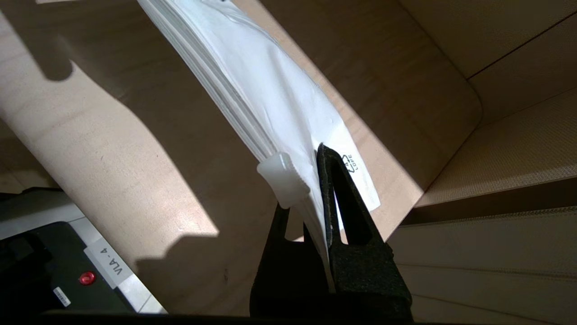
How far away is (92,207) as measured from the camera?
191 mm

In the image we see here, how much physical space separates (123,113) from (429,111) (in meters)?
0.27

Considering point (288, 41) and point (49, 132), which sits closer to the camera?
point (49, 132)

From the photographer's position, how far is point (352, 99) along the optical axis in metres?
0.27

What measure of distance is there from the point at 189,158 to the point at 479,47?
300 mm

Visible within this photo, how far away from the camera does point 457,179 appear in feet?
0.78

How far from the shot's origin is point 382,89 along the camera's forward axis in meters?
0.28

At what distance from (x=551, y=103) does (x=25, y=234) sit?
83.7 centimetres

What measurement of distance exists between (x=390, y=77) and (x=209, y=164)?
0.20 meters

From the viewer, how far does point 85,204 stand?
192 mm

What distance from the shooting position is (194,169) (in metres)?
0.21

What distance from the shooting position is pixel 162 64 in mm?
220

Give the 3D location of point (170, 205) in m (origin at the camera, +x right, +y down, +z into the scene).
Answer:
(-0.079, 0.029, 0.196)

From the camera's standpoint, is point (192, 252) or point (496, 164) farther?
point (496, 164)

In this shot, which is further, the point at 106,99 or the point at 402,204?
the point at 402,204

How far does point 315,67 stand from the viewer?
264 mm

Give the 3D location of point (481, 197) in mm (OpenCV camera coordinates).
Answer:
(130, 24, 195)
